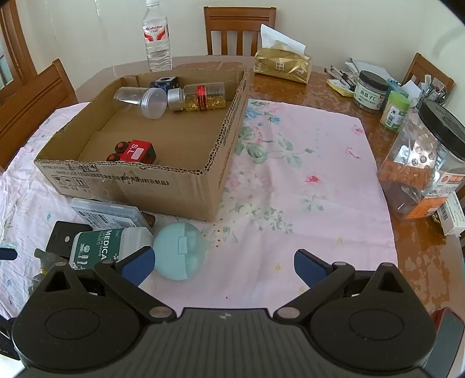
Query: Estimate how far from the lens the red toy car is.
Result: Around 24.4 cm
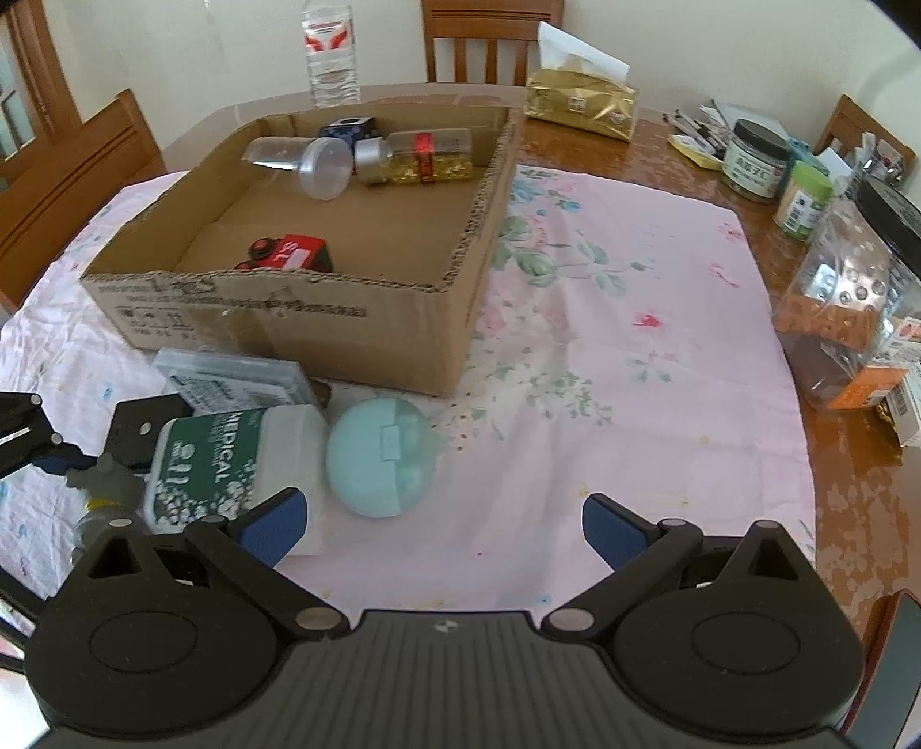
Query: Estimate how far from the lens the pale blue lid is.
Result: Around 18.5 cm
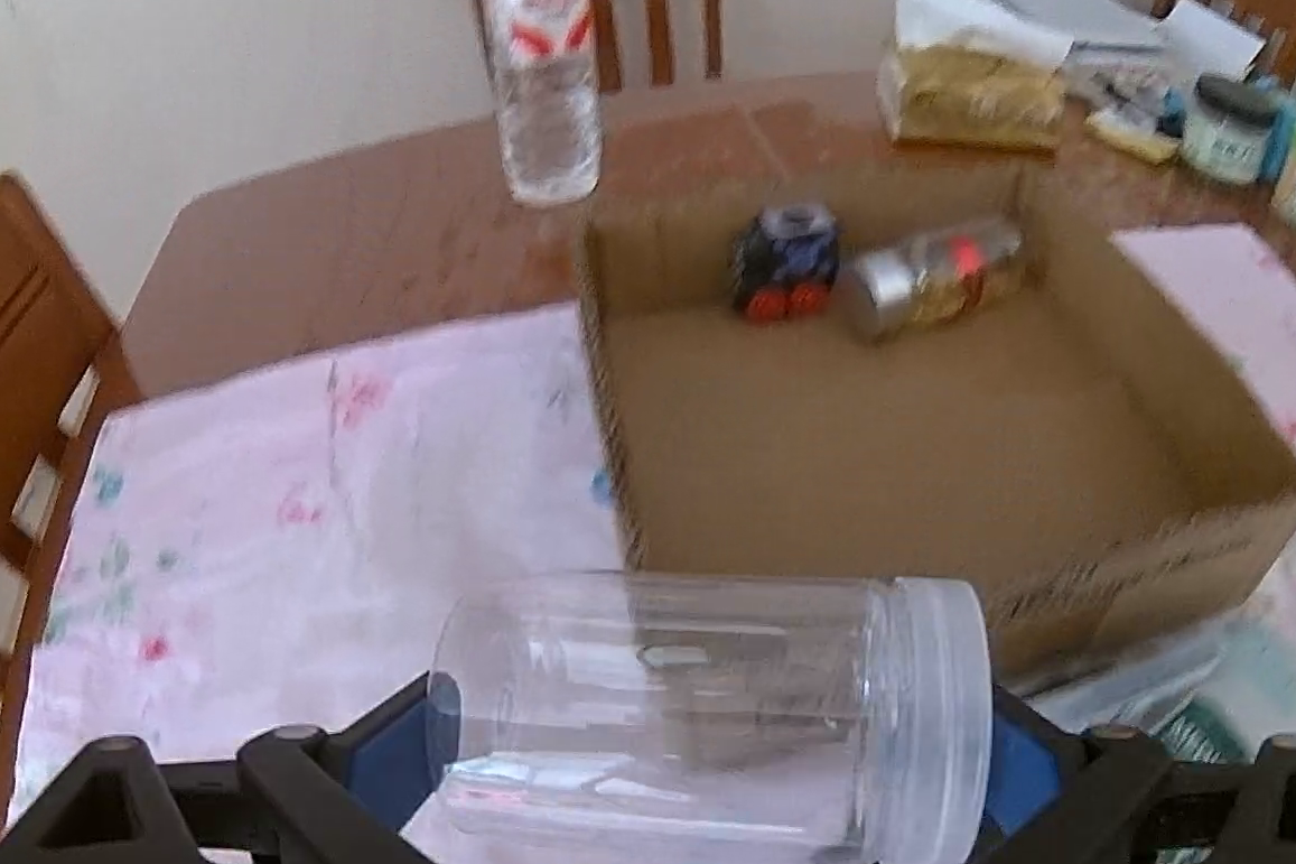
Query: Estimate how far from the lens the tin can is.
Result: Around 38.4 cm
